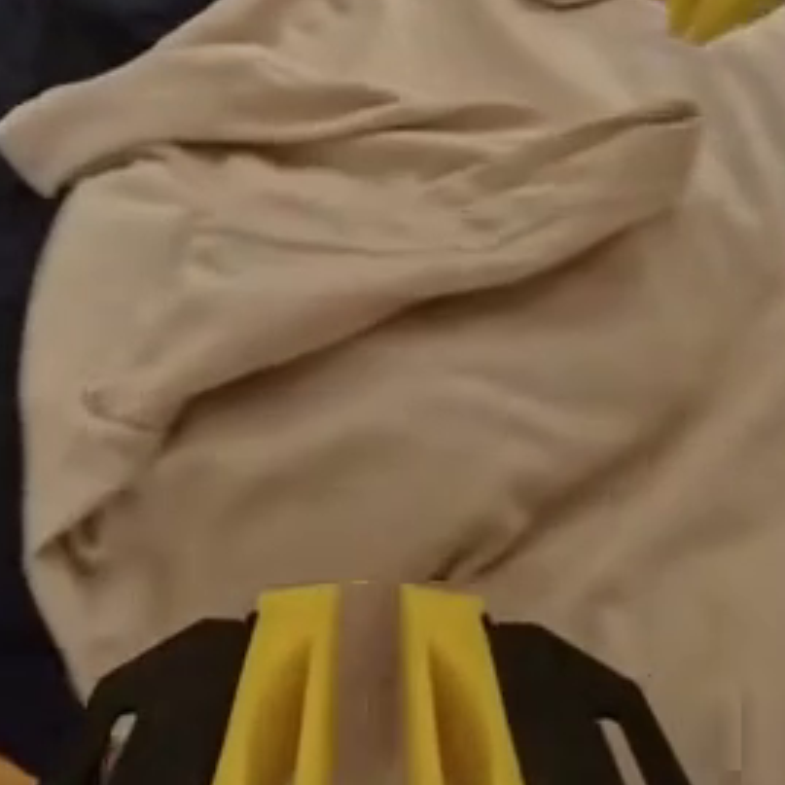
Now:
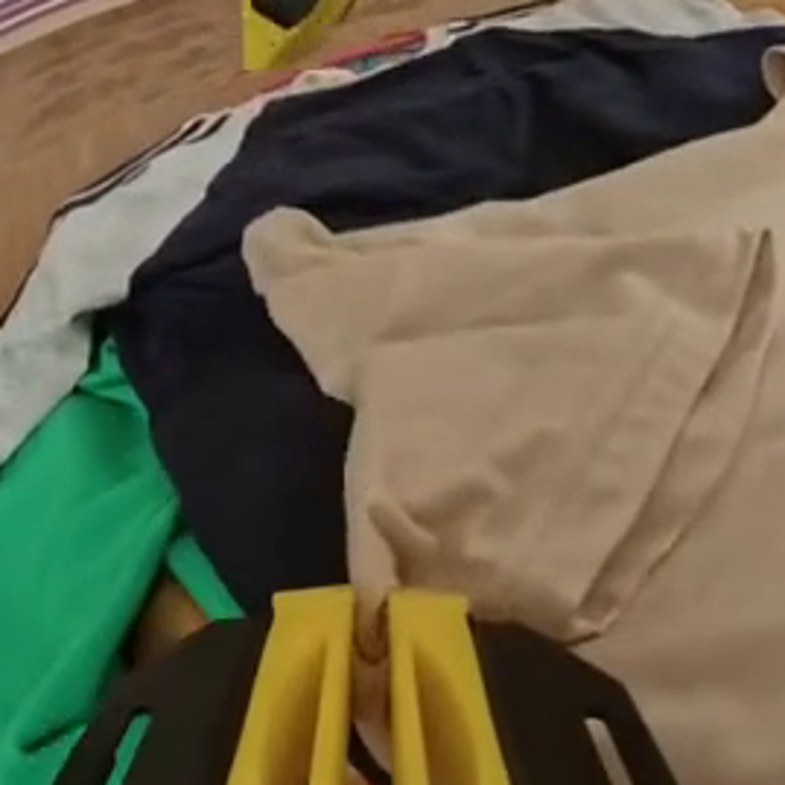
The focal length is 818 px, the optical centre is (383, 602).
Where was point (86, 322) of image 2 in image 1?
out of view
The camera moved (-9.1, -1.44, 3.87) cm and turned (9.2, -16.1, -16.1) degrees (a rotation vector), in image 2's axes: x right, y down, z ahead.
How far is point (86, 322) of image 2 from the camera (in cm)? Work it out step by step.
Match in image 1: out of view, so can't triangulate
Depth ≈ 42.9 cm
